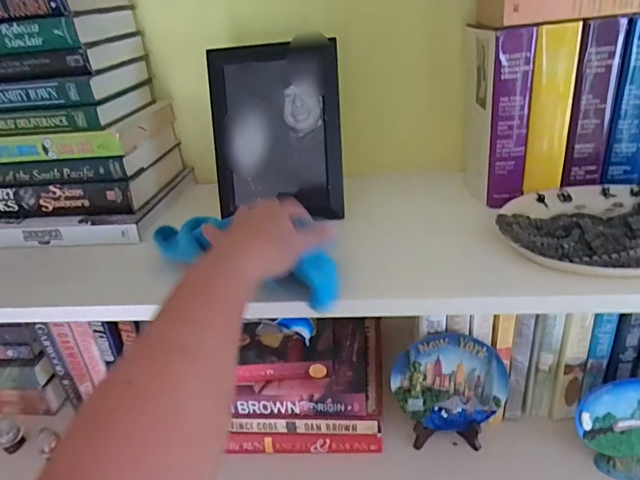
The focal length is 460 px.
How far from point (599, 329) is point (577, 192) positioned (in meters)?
0.180

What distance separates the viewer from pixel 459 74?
1.916ft

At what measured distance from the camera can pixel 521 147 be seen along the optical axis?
49.7 centimetres

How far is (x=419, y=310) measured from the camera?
1.312 ft

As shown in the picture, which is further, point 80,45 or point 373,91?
point 373,91

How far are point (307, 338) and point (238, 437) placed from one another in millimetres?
164

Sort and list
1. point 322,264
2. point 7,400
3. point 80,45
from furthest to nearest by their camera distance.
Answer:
point 7,400, point 80,45, point 322,264

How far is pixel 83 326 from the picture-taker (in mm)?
620

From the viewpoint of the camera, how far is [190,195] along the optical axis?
700mm

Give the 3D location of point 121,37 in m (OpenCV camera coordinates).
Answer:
(-0.244, -0.249, 0.563)

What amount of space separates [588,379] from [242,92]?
1.845 feet

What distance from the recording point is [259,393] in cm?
58.5

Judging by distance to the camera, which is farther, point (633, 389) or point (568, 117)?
point (633, 389)

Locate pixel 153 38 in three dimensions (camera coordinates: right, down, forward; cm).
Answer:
(-22.2, -26.8, 60.9)

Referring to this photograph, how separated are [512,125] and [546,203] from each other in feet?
0.300

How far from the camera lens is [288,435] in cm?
60.1

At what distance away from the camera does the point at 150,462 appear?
0.844 ft

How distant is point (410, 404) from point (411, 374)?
0.043 m

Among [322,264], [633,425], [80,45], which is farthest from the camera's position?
[633,425]

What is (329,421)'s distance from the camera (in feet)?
1.938

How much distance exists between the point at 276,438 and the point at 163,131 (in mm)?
441

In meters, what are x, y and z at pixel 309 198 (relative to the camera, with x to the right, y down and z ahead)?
(-0.013, -0.049, 0.541)

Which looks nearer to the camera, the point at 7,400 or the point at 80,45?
the point at 80,45
